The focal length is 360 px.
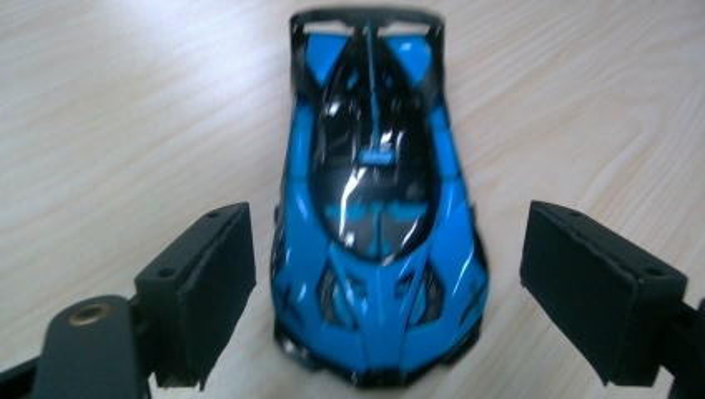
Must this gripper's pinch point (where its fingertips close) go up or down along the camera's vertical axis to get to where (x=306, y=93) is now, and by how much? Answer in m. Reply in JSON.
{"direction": "up", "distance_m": 0.049}

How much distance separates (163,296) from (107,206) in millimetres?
106

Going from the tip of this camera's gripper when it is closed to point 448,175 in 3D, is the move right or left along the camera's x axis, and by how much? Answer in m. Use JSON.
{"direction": "right", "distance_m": 0.024}

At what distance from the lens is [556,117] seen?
0.179 metres

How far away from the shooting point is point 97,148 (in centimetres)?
15.9

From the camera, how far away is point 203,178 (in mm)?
153

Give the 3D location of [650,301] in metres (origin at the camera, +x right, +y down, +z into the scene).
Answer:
(0.051, 0.018, 0.062)

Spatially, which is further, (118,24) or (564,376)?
(118,24)

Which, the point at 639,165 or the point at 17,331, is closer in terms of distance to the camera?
the point at 17,331

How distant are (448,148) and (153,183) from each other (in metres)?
0.121

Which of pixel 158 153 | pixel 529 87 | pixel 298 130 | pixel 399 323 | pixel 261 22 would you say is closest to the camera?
pixel 399 323

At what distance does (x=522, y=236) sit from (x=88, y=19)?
25.8 cm

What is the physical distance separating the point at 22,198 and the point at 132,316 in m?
0.129

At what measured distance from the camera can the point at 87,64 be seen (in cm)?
18.7

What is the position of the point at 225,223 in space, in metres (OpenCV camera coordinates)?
(-0.030, 0.006, 0.084)

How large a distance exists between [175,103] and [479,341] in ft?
0.553

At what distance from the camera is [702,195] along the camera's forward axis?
157 mm

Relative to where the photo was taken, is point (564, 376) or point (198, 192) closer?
point (564, 376)

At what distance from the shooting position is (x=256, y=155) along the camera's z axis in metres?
0.160

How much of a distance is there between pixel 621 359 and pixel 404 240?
6.1 cm

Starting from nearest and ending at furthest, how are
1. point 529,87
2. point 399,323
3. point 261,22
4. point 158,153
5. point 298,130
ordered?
point 399,323
point 298,130
point 158,153
point 529,87
point 261,22

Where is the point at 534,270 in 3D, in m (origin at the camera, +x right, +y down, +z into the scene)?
(0.046, 0.018, 0.092)

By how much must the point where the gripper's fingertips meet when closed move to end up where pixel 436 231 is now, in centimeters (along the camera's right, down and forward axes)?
(1.8, 0.3, 0.4)

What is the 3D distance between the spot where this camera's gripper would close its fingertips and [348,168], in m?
0.024

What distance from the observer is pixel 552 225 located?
0.084m

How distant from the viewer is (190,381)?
6.7cm

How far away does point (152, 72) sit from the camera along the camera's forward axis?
0.607 feet
